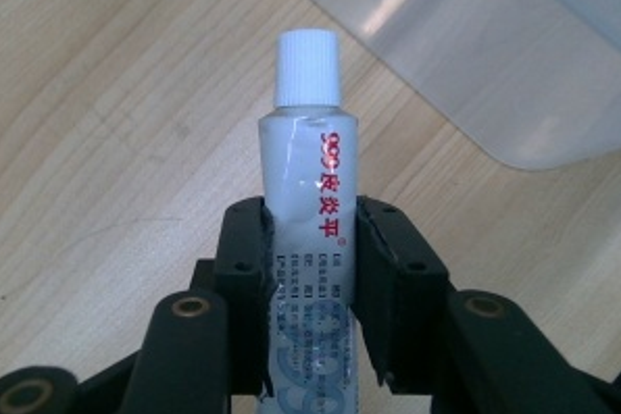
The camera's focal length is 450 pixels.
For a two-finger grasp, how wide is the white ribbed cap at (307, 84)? 0.5 inches
